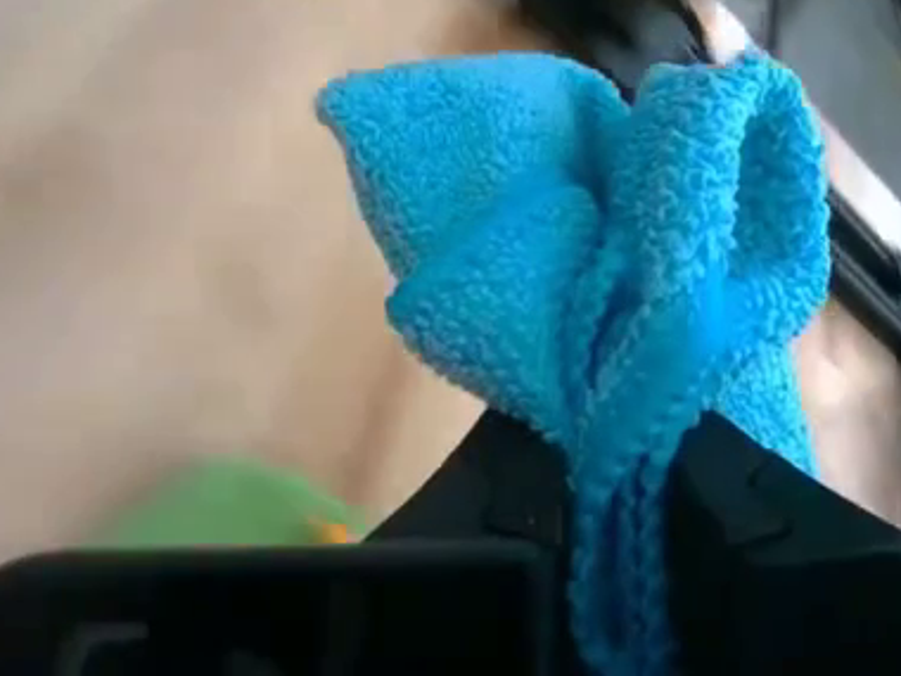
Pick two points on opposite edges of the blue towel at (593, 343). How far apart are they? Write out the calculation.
Physical size: about 4.8 cm
Edges: (465, 388), (831, 262)
Size in the image = sqrt((831 - 465)^2 + (388 - 262)^2) = 387 px
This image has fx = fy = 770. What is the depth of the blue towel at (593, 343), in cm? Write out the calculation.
Distance = focal length * physical size / size in the image = 770 * 4.8 / 387 = 9.6 cm
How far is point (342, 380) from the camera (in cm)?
25.6
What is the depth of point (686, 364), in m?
0.082
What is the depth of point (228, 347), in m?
0.234
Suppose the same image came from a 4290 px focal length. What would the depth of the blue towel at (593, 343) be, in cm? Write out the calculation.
Distance = focal length * physical size / size in the image = 4290 * 4.8 / 387 = 53.2 cm
